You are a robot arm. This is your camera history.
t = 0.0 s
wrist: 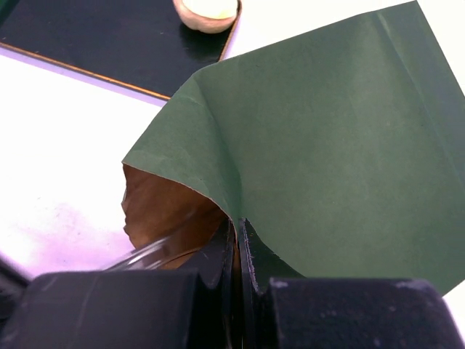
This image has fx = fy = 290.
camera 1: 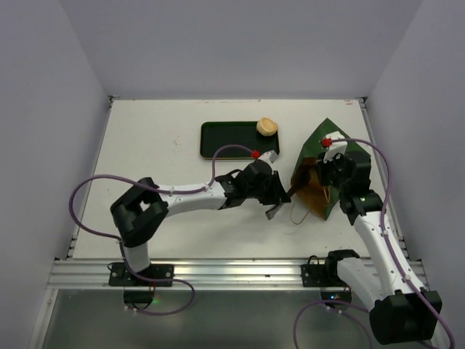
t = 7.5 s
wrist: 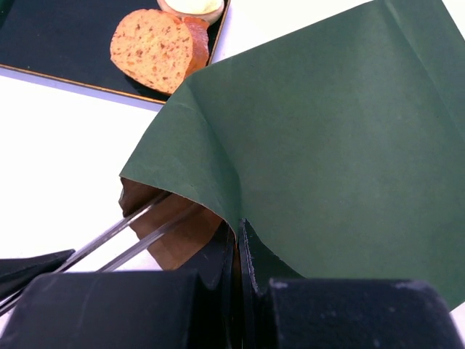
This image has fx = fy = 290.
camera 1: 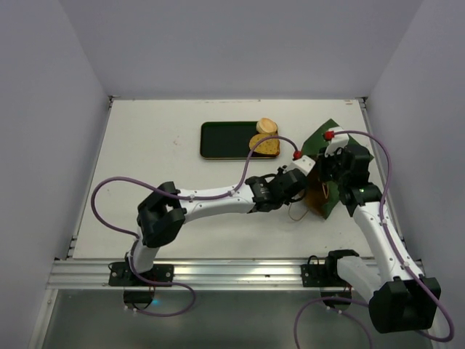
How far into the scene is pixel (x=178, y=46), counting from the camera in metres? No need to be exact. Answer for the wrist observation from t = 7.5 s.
0.30
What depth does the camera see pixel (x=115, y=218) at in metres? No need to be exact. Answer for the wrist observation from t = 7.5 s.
0.32
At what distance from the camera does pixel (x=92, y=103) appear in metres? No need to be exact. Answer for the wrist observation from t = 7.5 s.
0.35
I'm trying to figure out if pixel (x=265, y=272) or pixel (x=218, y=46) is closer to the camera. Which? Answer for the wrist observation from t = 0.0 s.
pixel (x=265, y=272)
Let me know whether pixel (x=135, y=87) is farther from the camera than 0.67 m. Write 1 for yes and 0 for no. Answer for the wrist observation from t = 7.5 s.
0
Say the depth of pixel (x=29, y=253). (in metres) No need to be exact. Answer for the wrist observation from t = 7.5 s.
0.31
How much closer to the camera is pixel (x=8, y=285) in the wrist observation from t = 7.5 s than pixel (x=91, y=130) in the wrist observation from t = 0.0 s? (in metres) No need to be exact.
0.19
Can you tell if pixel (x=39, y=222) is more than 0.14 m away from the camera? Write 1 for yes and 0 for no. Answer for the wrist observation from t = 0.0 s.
1
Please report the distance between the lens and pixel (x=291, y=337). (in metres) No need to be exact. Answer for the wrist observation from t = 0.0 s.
0.03
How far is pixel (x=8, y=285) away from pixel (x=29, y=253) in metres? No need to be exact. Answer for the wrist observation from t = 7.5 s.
0.20
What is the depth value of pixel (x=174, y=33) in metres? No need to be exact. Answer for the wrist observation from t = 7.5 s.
0.30
